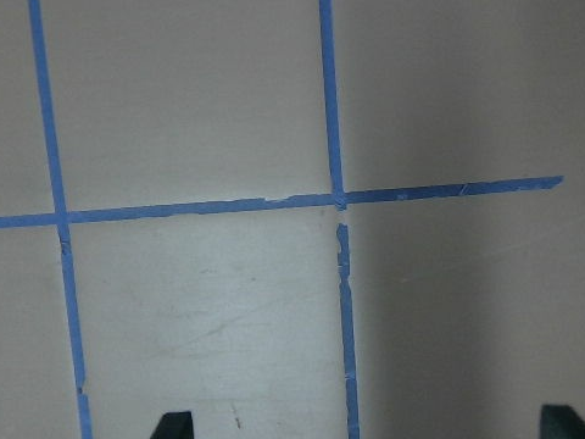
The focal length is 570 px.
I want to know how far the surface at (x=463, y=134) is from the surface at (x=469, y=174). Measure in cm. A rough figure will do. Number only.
3

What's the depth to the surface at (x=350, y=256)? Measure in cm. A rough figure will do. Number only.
48

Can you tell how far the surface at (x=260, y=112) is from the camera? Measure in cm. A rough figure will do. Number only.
47

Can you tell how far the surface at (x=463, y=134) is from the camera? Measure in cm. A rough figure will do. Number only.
46

